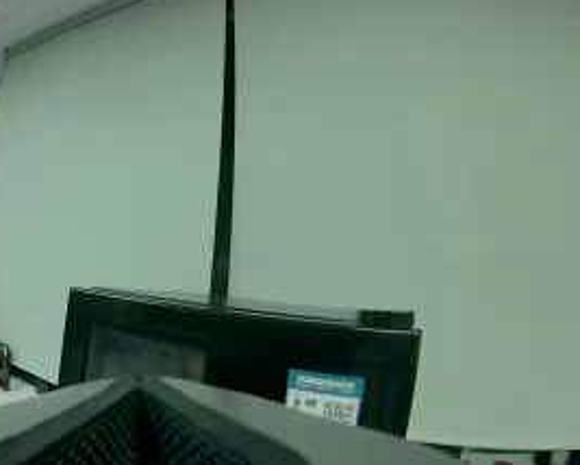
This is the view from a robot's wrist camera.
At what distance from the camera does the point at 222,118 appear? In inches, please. ~48.6 in
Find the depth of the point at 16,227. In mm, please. ~1303 mm
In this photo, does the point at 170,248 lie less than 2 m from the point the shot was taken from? Yep
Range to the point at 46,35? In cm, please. ~145.7 cm
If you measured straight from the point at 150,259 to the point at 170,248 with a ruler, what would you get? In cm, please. ~9.4 cm
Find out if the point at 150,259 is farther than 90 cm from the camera Yep
